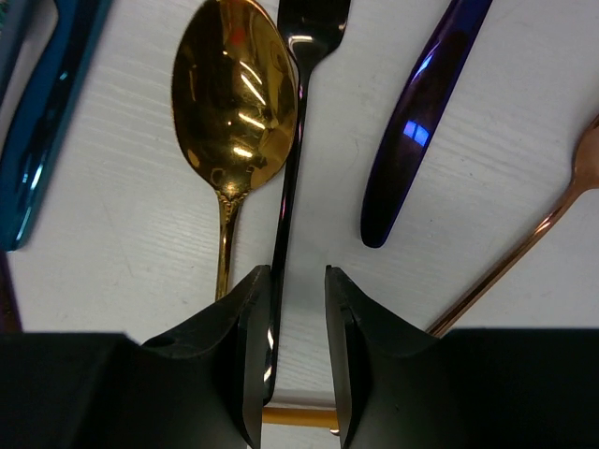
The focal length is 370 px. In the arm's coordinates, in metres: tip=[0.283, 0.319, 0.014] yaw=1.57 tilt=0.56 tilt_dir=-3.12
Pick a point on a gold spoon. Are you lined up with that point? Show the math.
Gold spoon: pixel (235, 94)
Spot straight below the gripper: (296, 269)
Offset right in the picture ≈ -0.020 m
Offset up in the picture ≈ 0.069 m
Picture right, in the arm's axes = (cos(yaw), sin(yaw)) = (cos(1.57), sin(1.57)) = (0.001, 1.000)
Picture up, in the arm's axes = (-sin(yaw), cos(yaw)) = (-1.000, 0.001)
Move = offset right × picture right + offset up × picture up = -0.020 × (0.001, 1.000) + 0.069 × (-1.000, 0.001) = (-0.069, -0.020) m
Goal = tip + move = (0.283, 0.319) + (-0.069, -0.020) = (0.214, 0.299) m
Length of the move = √((-0.069)² + (-0.020)²) = 0.072 m
Lined up (within 0.02 m)? 0.072 ≥ 0.02, so no
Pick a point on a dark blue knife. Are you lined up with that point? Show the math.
Dark blue knife: pixel (421, 131)
Spot straight below the gripper: (296, 269)
Offset right in the picture ≈ 0.046 m
Offset up in the picture ≈ 0.055 m
Picture right, in the arm's axes = (cos(yaw), sin(yaw)) = (cos(1.57), sin(1.57)) = (0.001, 1.000)
Picture up, in the arm's axes = (-sin(yaw), cos(yaw)) = (-1.000, 0.001)
Move = offset right × picture right + offset up × picture up = 0.046 × (0.001, 1.000) + 0.055 × (-1.000, 0.001) = (-0.055, 0.046) m
Goal = tip + move = (0.283, 0.319) + (-0.055, 0.046) = (0.228, 0.365) m
Length of the move = √((-0.055)² + 0.046²) = 0.072 m
Lined up (within 0.02 m)? 0.072 ≥ 0.02, so no
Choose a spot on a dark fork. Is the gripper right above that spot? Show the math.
Dark fork: pixel (292, 161)
Spot straight below the gripper: (296, 269)
Offset right in the picture ≈ -0.001 m
Offset up in the picture ≈ 0.045 m
Picture right, in the arm's axes = (cos(yaw), sin(yaw)) = (cos(1.57), sin(1.57)) = (0.001, 1.000)
Picture up, in the arm's axes = (-sin(yaw), cos(yaw)) = (-1.000, 0.001)
Move = offset right × picture right + offset up × picture up = -0.001 × (0.001, 1.000) + 0.045 × (-1.000, 0.001) = (-0.045, -0.001) m
Goal = tip + move = (0.283, 0.319) + (-0.045, -0.001) = (0.238, 0.318) m
Length of the move = √((-0.045)² + (-0.001)²) = 0.045 m
Lined up (within 0.02 m)? 0.045 ≥ 0.02, so no
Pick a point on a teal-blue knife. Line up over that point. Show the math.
Teal-blue knife: pixel (37, 123)
Spot straight below the gripper: (296, 269)
Offset right in the picture ≈ -0.094 m
Offset up in the picture ≈ 0.060 m
Picture right, in the arm's axes = (cos(yaw), sin(yaw)) = (cos(1.57), sin(1.57)) = (0.001, 1.000)
Picture up, in the arm's axes = (-sin(yaw), cos(yaw)) = (-1.000, 0.001)
Move = offset right × picture right + offset up × picture up = -0.094 × (0.001, 1.000) + 0.060 × (-1.000, 0.001) = (-0.060, -0.094) m
Goal = tip + move = (0.283, 0.319) + (-0.060, -0.094) = (0.223, 0.225) m
Length of the move = √((-0.060)² + (-0.094)²) = 0.112 m
Lined up before the move (within 0.02 m)? 0.112 ≥ 0.02, so no
